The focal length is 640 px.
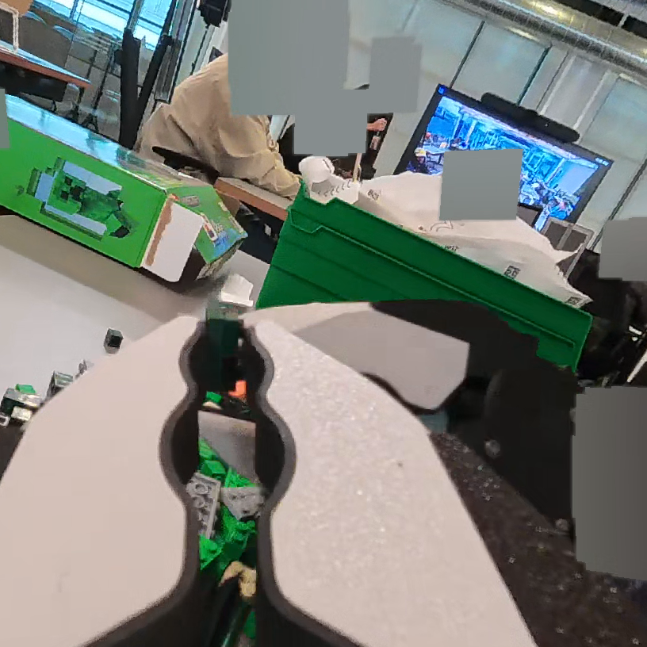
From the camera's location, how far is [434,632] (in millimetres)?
68

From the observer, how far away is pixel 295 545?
7.6 centimetres

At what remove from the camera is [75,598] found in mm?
65

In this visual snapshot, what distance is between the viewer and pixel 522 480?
226 mm

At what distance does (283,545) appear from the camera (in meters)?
0.075

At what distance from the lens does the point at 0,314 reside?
353 mm

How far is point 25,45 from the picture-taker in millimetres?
4328

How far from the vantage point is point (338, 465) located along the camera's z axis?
8.9 centimetres
